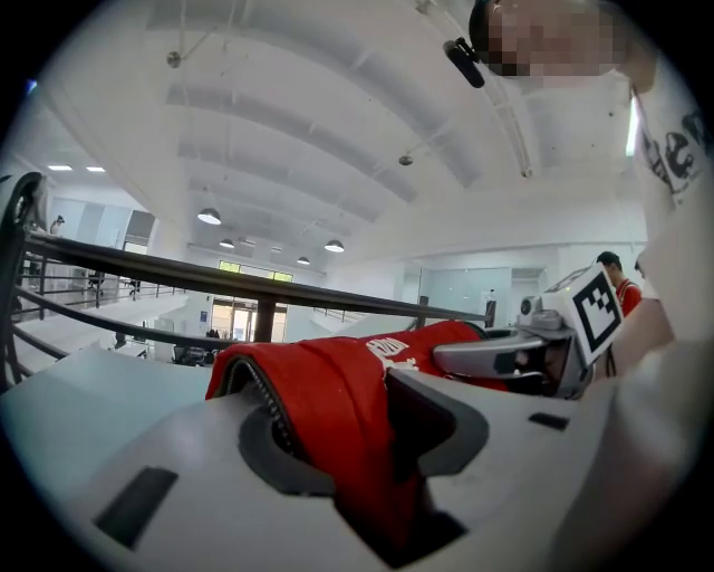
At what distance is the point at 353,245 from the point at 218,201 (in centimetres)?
471.3

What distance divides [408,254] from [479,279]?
2.366m

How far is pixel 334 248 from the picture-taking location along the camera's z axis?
4306mm

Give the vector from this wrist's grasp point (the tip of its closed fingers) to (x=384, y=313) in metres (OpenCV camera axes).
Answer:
(0.116, 0.081, 0.721)

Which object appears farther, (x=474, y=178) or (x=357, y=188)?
(x=357, y=188)

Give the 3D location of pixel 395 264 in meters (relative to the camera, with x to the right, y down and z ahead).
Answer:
(1.010, -0.634, 4.647)

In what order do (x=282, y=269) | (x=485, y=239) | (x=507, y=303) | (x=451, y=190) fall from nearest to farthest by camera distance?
(x=485, y=239) → (x=451, y=190) → (x=507, y=303) → (x=282, y=269)

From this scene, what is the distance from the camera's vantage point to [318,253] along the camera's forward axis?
7.430 meters

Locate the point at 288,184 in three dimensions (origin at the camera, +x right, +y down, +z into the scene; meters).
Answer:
(-1.788, -2.558, 3.655)

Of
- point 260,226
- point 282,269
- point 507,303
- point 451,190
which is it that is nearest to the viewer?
point 451,190

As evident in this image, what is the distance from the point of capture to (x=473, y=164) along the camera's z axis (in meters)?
2.357

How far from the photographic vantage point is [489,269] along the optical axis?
406.0 centimetres

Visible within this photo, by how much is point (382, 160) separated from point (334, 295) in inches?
137.96

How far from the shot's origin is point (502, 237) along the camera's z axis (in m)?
2.317

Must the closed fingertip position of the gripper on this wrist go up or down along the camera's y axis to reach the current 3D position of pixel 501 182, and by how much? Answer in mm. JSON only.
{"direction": "up", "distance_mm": 2010}

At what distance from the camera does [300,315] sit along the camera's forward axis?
302.07 inches

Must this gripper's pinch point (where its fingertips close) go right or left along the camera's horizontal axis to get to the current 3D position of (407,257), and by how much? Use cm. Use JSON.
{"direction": "right", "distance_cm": 116.9}

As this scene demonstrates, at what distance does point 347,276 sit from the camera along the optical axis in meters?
6.336

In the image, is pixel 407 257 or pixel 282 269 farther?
pixel 282 269

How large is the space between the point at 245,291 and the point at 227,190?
548.0cm

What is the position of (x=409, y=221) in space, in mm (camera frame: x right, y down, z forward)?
(1277, -1650, 4011)

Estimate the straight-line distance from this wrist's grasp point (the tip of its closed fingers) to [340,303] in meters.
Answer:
0.566

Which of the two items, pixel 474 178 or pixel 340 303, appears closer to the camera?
pixel 340 303

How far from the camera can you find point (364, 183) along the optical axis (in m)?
3.492

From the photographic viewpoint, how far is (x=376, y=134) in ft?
7.628

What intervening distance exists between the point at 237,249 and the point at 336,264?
4.029 meters

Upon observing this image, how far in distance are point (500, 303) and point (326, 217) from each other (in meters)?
5.781
